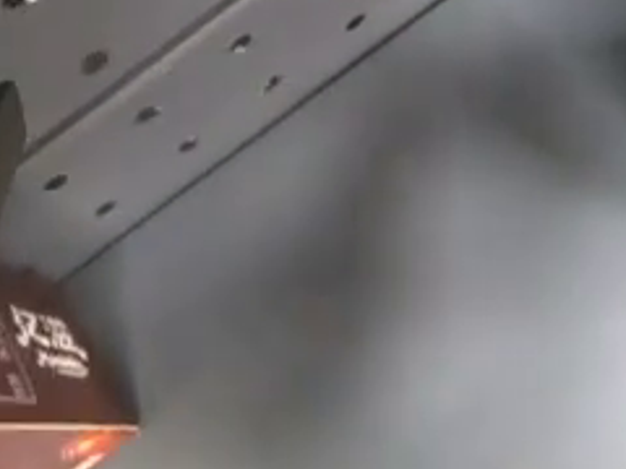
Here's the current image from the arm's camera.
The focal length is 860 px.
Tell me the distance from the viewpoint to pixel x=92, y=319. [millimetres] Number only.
224
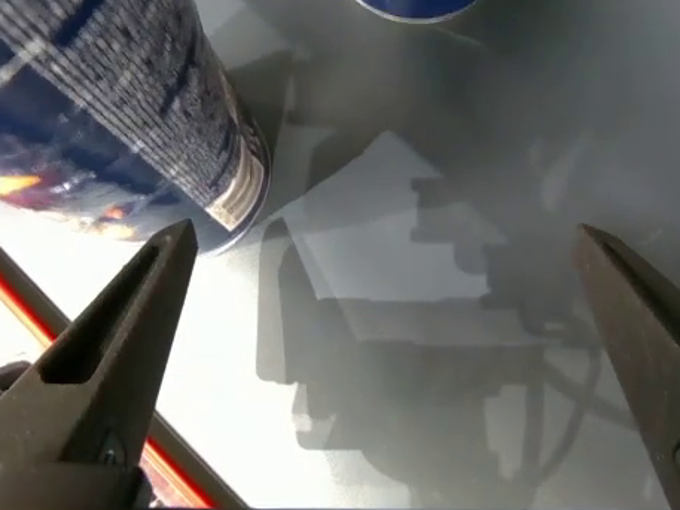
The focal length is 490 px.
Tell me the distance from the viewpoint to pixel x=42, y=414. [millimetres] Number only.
72
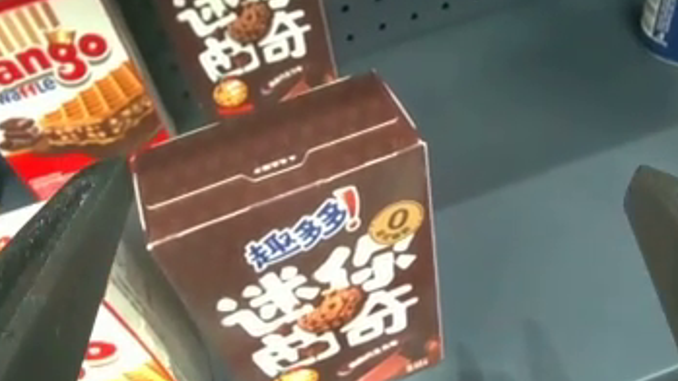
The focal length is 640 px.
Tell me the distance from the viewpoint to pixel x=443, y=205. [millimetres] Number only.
383
